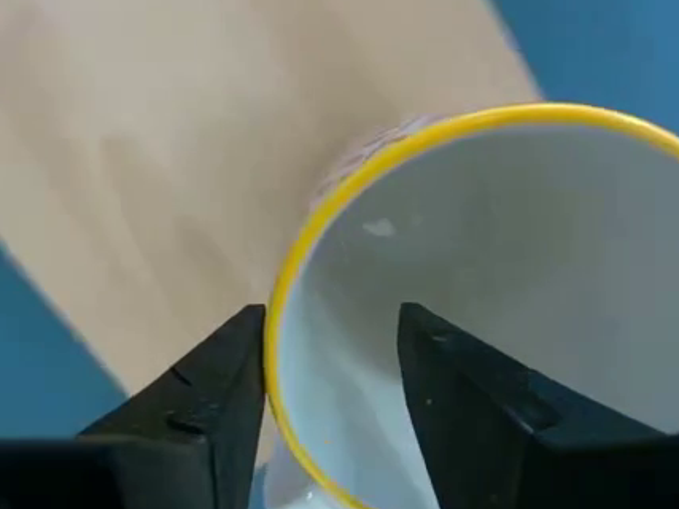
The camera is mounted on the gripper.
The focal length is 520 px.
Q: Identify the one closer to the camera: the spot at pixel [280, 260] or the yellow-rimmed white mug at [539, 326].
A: The yellow-rimmed white mug at [539, 326] is closest.
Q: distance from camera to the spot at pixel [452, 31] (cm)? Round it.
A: It's about 17 cm away.
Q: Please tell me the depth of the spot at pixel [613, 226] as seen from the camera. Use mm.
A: Around 117 mm.
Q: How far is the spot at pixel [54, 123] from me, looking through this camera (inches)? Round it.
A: 7 in or so.
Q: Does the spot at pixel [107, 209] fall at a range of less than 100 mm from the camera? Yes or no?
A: no
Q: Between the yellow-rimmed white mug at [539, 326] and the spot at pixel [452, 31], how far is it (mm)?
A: My estimate is 102 mm.
